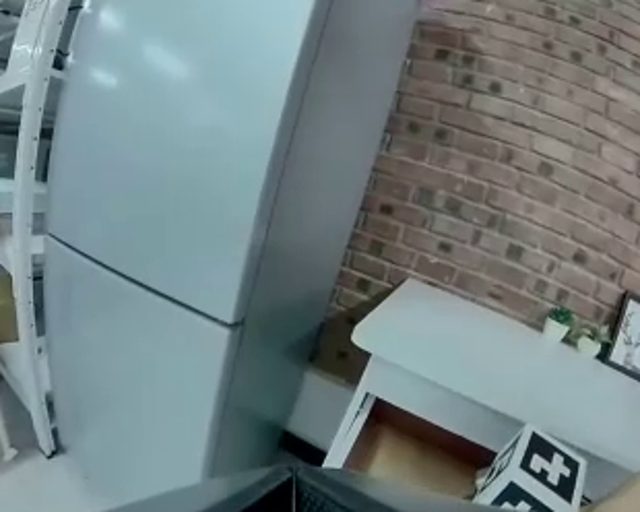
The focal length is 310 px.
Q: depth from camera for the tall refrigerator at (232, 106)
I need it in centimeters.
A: About 35.1 centimeters.
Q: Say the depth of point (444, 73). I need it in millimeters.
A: About 825 millimeters.
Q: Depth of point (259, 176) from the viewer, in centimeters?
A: About 34.8 centimeters.
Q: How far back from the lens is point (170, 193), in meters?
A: About 0.388 meters.
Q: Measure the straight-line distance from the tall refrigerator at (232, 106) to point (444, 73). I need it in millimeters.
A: About 738 millimeters.
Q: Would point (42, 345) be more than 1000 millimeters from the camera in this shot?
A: No.
